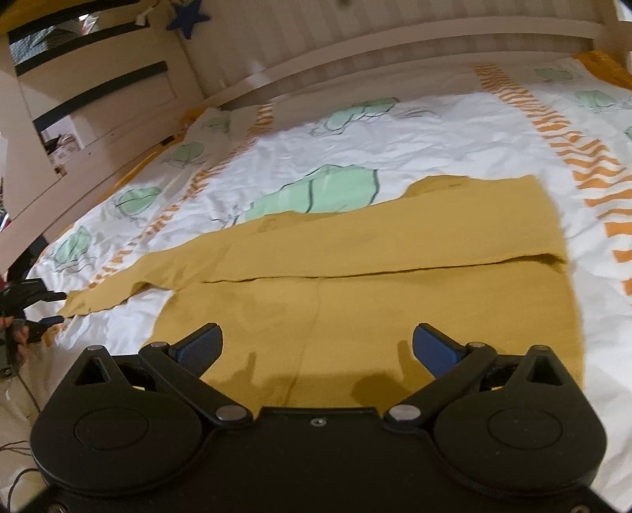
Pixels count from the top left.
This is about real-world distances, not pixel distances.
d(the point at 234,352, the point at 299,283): 0.082 m.
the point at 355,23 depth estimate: 0.813 m.
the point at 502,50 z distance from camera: 0.669 m.
